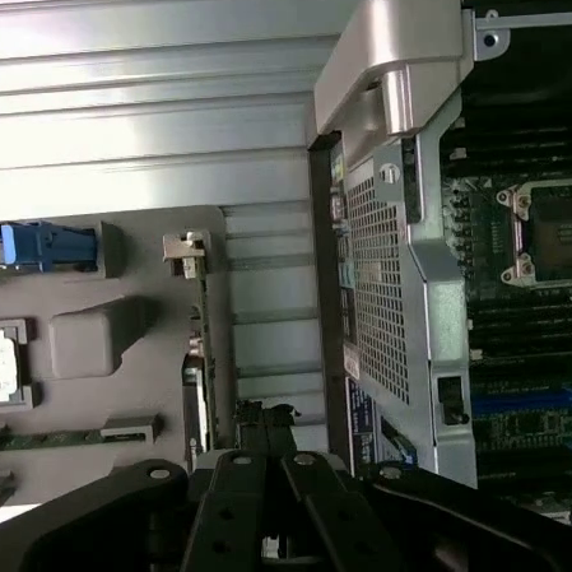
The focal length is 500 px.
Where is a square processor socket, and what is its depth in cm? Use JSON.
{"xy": [571, 224], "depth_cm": 35.2}
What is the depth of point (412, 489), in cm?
9.7
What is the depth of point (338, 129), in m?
0.307
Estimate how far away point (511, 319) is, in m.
0.353
